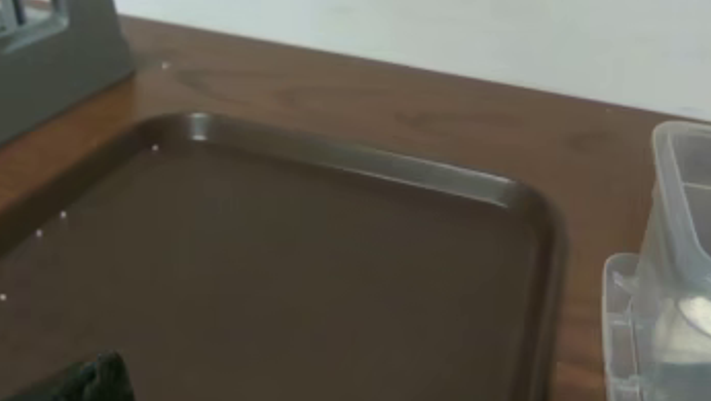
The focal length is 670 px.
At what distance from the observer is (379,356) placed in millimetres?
322

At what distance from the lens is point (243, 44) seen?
64.8 cm

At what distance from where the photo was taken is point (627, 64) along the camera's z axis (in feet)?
1.822

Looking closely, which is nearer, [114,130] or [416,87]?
[114,130]

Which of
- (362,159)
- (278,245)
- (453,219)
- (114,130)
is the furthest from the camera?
(114,130)

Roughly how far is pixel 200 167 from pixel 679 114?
1.339 ft

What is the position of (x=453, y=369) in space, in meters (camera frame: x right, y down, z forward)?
(0.047, 0.080, 0.317)

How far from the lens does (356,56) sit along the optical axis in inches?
25.12

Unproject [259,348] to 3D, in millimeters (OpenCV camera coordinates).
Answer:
(-43, 69, 327)

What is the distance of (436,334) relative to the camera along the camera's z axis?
336 millimetres

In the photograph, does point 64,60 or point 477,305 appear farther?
point 64,60

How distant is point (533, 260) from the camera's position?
38.7cm

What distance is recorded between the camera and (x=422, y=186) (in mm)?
448

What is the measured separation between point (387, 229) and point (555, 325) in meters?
0.117

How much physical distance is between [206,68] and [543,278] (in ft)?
1.189

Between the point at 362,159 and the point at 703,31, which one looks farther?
the point at 703,31

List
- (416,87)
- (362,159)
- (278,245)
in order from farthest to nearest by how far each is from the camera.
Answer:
(416,87) → (362,159) → (278,245)

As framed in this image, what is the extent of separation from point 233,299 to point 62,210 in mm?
130

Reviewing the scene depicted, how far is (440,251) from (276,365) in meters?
0.120

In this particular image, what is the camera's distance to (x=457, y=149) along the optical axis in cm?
49.8

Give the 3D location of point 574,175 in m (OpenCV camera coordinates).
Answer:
(0.161, -0.018, 0.472)

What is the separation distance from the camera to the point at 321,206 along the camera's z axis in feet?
1.392

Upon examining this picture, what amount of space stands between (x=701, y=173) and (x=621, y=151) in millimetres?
186
